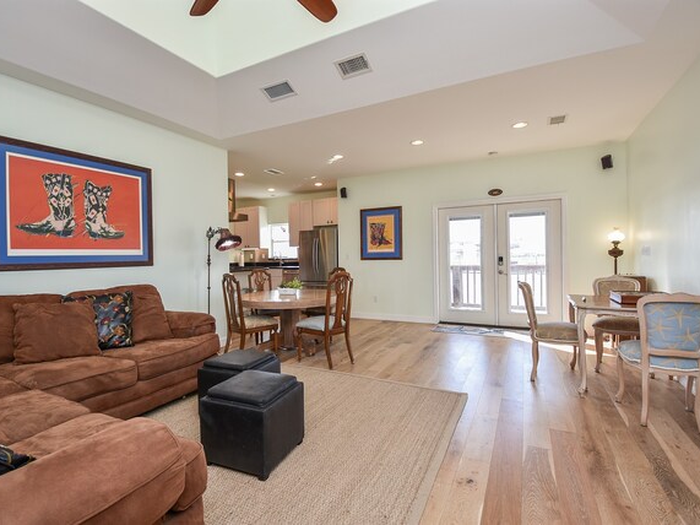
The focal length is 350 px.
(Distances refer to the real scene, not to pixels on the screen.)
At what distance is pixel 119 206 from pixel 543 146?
5322 mm

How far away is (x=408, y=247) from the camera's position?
6.16 m

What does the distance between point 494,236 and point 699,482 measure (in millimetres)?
4041

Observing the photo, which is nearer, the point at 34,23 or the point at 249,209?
the point at 34,23

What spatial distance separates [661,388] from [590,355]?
1.03m

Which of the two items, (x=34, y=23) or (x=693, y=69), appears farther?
(x=693, y=69)

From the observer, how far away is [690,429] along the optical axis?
234 cm

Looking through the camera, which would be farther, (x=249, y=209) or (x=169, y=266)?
(x=249, y=209)

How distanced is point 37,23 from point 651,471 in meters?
4.76

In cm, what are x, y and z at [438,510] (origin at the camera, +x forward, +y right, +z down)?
(164, 41, 115)

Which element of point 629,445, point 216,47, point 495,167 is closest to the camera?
point 629,445

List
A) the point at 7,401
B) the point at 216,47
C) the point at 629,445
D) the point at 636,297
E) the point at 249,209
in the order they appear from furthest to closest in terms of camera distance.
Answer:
the point at 249,209 > the point at 216,47 > the point at 636,297 > the point at 629,445 > the point at 7,401

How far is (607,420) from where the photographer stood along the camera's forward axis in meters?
2.50

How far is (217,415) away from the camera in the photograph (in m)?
1.91

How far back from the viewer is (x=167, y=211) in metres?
3.95

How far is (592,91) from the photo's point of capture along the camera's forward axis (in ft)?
10.9

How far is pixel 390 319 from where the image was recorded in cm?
632

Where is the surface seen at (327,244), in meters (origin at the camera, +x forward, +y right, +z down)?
(6.71, -0.43, -0.34)

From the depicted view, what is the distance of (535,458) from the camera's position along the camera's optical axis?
205cm

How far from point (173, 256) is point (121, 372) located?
76.7 inches

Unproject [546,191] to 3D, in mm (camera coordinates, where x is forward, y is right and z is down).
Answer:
(5190, 2856, -1030)

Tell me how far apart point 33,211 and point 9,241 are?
29 cm

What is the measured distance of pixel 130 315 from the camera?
2940mm
